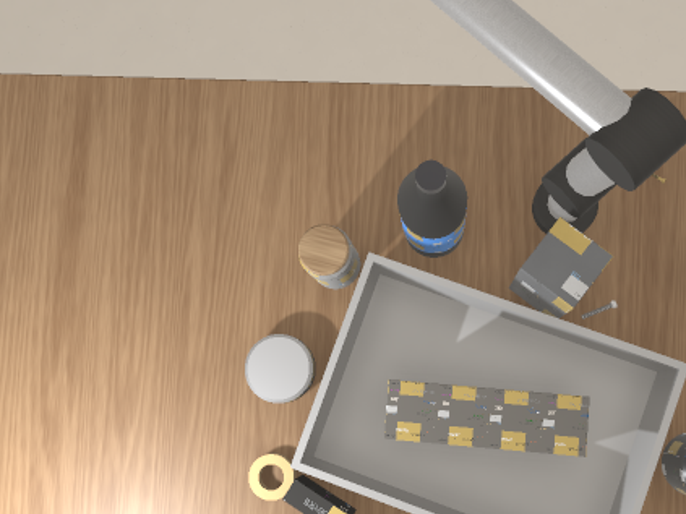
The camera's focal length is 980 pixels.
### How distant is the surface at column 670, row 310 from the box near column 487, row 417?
They're about 0.30 m apart.

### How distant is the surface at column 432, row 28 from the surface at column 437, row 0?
They're about 1.18 m apart.

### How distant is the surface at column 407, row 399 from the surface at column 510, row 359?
They're about 0.20 m apart.

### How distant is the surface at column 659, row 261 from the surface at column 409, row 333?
They're about 0.32 m apart.

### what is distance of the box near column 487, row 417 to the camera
1.06 m or so.

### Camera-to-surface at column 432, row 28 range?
The surface at column 432, row 28 sits about 2.04 m away.

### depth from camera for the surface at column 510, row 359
It's about 1.21 m away.

